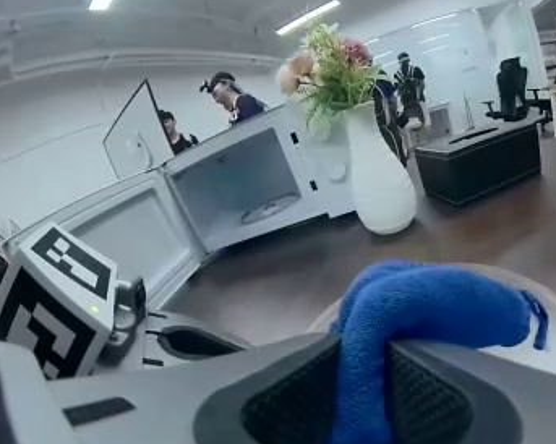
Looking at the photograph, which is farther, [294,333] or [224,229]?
[224,229]

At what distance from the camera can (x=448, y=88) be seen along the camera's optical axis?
11.043ft

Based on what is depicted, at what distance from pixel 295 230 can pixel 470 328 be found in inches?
19.25

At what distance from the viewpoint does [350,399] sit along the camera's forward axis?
0.090 metres

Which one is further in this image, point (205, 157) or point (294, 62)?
point (205, 157)

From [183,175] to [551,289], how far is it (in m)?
0.718

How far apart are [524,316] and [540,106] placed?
14.846 feet

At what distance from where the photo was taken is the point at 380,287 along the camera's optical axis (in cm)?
9.4

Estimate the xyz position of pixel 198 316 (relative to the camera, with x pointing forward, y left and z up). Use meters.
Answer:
(0.415, 0.138, -0.156)

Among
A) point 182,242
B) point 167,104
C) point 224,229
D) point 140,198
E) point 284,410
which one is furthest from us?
point 167,104

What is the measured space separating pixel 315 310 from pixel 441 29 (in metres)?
5.342

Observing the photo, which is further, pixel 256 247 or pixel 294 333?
pixel 256 247

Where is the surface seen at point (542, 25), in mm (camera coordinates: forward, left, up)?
(1871, -4364, 3732)

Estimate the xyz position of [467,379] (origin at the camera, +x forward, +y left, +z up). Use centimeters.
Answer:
(4.9, -5.1, -4.8)

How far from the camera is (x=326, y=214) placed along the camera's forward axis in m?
0.566

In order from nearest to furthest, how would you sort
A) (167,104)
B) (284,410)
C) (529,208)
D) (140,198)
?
1. (284,410)
2. (529,208)
3. (140,198)
4. (167,104)

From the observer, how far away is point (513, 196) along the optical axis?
0.846 feet

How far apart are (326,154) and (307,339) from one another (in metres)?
0.387

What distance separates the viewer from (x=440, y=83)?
3.428 metres

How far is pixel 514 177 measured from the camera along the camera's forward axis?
27.6 centimetres

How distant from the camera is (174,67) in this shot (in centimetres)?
357.8

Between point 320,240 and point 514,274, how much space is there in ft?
1.106

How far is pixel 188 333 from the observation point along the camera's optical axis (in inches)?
7.99
